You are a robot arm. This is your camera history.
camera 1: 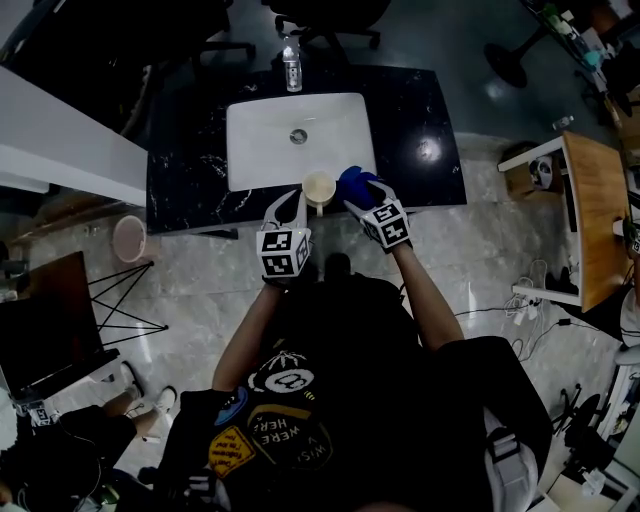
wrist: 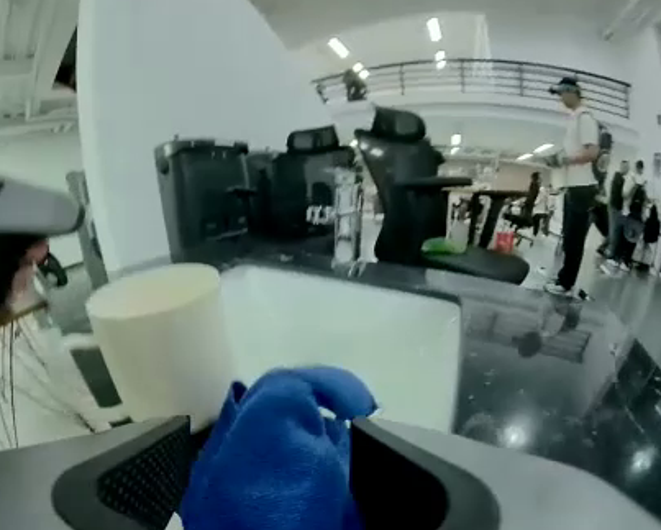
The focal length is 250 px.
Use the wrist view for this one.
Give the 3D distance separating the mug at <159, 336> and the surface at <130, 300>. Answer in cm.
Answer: 3.0
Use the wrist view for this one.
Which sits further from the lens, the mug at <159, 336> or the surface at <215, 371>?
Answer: surface at <215, 371>
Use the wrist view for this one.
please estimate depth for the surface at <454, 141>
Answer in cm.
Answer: 513.8
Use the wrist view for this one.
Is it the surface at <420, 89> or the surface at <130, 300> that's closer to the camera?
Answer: surface at <130, 300>
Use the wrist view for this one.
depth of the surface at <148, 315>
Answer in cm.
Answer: 10.3
